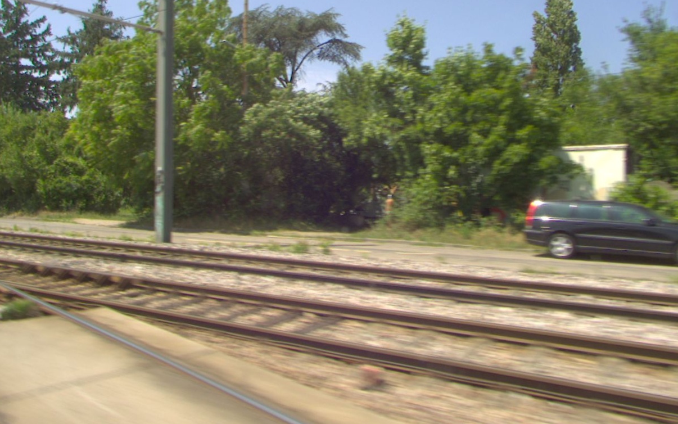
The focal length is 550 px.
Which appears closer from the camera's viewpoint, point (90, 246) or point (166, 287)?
point (166, 287)

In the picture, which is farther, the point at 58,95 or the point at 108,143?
the point at 58,95

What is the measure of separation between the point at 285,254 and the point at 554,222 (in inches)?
268

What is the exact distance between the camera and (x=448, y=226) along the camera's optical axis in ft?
62.1

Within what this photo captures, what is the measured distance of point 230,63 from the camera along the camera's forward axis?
1087 inches

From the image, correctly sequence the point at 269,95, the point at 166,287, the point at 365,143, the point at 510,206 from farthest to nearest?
the point at 269,95 → the point at 365,143 → the point at 510,206 → the point at 166,287

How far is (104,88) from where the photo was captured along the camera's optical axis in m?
23.7

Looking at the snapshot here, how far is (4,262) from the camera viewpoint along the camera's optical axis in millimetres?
11924

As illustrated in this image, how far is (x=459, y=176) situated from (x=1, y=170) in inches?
1116

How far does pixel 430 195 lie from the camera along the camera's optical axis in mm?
19395

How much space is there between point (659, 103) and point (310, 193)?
48.2ft

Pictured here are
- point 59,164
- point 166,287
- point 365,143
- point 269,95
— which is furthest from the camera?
point 59,164

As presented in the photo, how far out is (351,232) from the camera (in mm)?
23417

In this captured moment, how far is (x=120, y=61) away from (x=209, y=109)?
666 centimetres

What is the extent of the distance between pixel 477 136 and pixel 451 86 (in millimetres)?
2041

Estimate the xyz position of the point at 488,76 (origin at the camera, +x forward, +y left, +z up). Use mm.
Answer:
(18838, -5126, 4465)

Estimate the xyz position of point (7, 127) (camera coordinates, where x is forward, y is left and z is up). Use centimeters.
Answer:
(3434, 2110, 515)

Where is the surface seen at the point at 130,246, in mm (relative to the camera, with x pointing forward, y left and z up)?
(15024, 5711, -890)

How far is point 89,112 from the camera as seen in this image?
24.0 meters

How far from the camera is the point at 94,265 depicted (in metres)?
11.5

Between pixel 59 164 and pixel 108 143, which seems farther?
pixel 59 164

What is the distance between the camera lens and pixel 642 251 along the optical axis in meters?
13.0

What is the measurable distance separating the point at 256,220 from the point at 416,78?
8664mm
